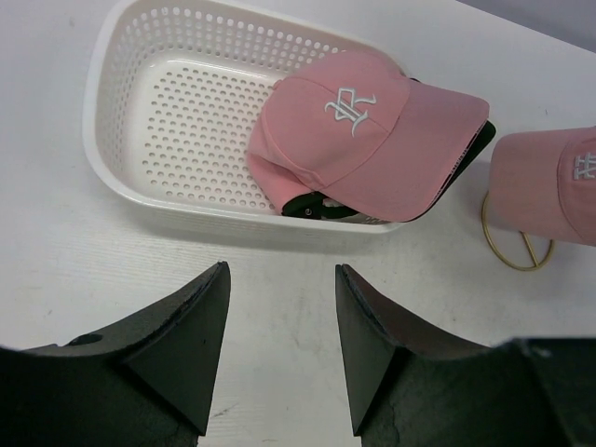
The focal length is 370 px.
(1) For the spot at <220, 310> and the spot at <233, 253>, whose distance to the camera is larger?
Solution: spot at <233, 253>
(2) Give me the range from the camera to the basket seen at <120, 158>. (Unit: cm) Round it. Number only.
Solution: 39
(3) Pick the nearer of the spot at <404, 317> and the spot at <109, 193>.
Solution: spot at <404, 317>
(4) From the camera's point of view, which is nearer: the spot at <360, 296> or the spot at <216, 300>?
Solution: spot at <360, 296>
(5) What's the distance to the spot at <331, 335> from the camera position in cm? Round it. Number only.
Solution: 44
